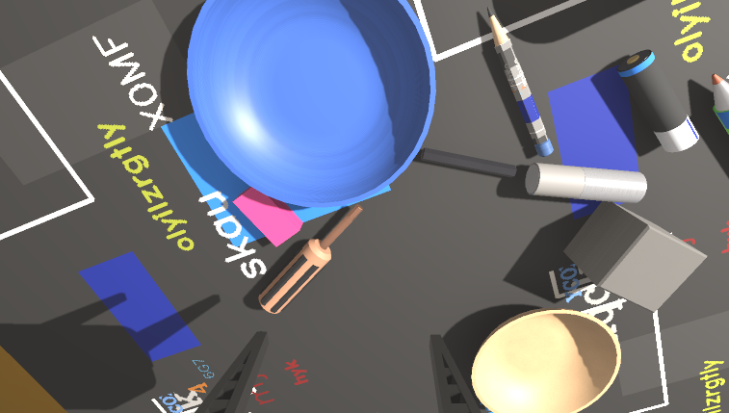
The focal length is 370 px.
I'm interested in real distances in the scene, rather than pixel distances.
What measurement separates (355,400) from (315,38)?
0.293m

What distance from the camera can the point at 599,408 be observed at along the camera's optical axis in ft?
1.080

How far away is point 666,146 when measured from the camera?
8.96 inches

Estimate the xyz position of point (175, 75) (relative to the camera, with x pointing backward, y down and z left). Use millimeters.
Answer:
(-232, -79, 114)

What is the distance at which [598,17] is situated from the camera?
21.2 centimetres

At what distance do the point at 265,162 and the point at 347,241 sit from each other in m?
0.081

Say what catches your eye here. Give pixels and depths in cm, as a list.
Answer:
- cube (632,256): 21.7 cm
- screwdriver (301,269): 25.7 cm
- bowl (311,85): 22.8 cm
- pencil (520,88): 22.0 cm
- battery (585,183): 22.8 cm
- block (269,215): 25.1 cm

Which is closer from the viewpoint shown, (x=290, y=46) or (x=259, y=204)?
(x=290, y=46)

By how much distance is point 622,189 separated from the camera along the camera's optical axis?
0.229 meters

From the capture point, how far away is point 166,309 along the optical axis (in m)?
0.298

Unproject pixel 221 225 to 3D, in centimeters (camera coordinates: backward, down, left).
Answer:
(-26.9, 1.4, 10.1)

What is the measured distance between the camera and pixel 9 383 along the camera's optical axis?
5.308 ft

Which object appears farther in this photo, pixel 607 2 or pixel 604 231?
pixel 604 231

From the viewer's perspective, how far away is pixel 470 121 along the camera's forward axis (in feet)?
0.776

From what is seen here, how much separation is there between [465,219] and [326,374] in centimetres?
18.0

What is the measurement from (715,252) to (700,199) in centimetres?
4.9

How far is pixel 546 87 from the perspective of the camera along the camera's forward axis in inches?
8.95
